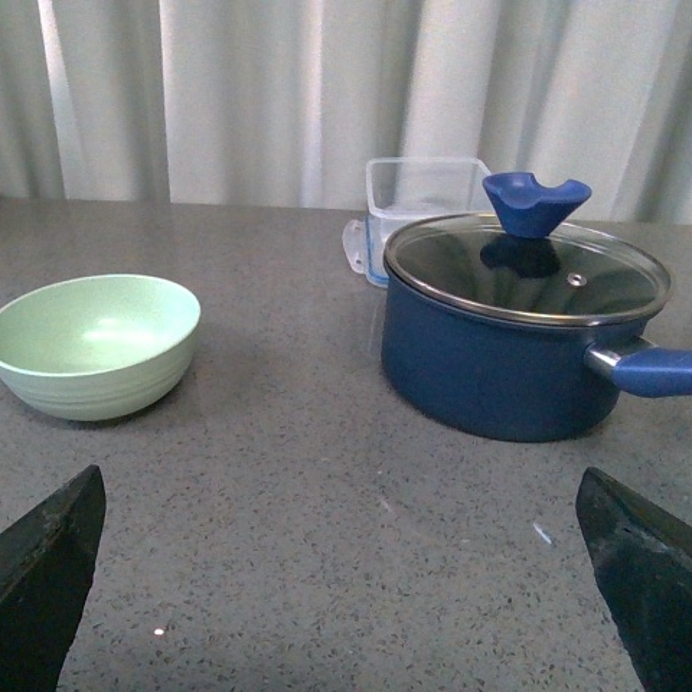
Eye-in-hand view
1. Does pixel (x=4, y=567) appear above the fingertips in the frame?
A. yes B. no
B.
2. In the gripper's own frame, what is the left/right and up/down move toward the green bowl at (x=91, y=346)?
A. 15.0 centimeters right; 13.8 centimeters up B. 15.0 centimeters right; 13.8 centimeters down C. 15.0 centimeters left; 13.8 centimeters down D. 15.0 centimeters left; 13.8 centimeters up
C.
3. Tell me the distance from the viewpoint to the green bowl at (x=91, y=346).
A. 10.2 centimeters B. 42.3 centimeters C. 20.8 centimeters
B.
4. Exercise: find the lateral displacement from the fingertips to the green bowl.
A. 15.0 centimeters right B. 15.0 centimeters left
B.
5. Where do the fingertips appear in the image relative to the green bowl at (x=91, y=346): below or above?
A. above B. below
B.
